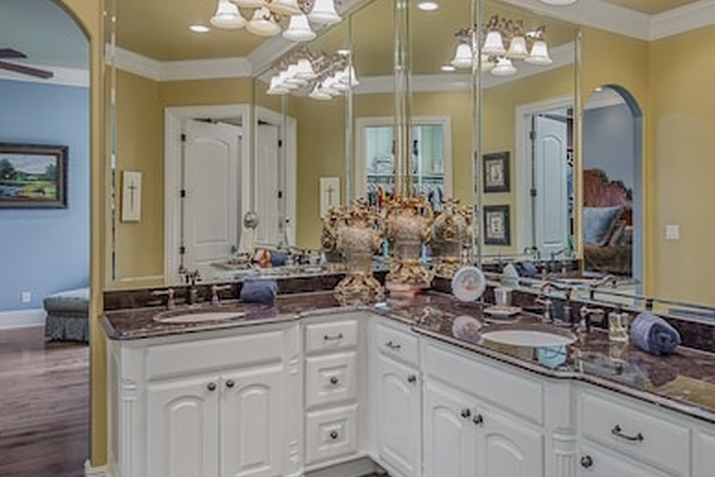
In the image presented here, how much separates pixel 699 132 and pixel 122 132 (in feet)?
8.55

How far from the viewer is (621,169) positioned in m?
2.36

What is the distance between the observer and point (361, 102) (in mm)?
3792

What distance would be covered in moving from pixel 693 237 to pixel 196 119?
8.53 feet

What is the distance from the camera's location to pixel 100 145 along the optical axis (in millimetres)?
2955

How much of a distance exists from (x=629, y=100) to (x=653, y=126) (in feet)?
0.55

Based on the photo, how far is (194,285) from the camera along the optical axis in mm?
3251

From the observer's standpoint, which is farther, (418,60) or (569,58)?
(418,60)

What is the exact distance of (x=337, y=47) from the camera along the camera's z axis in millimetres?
3719

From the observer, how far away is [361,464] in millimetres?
3109

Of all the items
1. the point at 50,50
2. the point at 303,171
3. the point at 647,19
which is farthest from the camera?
the point at 50,50

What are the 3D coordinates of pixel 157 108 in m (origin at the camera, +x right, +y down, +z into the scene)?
(-1.02, -0.69, 3.22)

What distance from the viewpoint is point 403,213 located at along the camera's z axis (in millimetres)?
3511

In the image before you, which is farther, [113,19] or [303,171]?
[303,171]

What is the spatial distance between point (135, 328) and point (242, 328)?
423mm

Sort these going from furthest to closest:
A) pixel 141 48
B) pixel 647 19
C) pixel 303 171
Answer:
pixel 303 171, pixel 141 48, pixel 647 19

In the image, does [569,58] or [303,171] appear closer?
[569,58]

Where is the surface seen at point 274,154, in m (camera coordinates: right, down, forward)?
(-0.49, -0.52, 3.66)

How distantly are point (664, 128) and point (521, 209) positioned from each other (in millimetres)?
993

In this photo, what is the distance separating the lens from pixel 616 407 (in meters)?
1.59

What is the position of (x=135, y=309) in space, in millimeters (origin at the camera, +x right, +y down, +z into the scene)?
(-1053, 339, 3072)

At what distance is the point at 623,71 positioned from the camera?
2.30 metres

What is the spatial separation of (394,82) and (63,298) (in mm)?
4561
